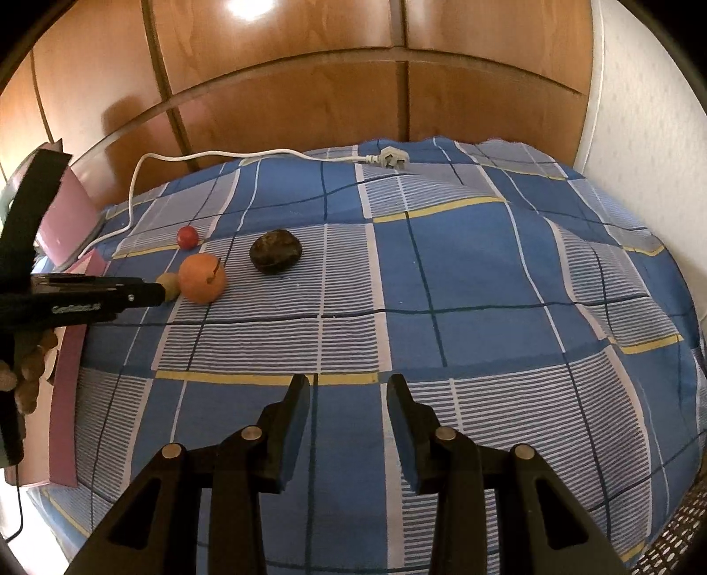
1. How far are the small red tomato at [188, 236] and the dark brown round fruit at [276, 250] from each other?
(1) 7 centimetres (2) 12 centimetres (3) 22 centimetres
(2) 12 centimetres
2. Find the true width of the dark brown round fruit at [276, 250].
(1) 2 centimetres (2) 1 centimetre (3) 4 centimetres
(3) 4 centimetres
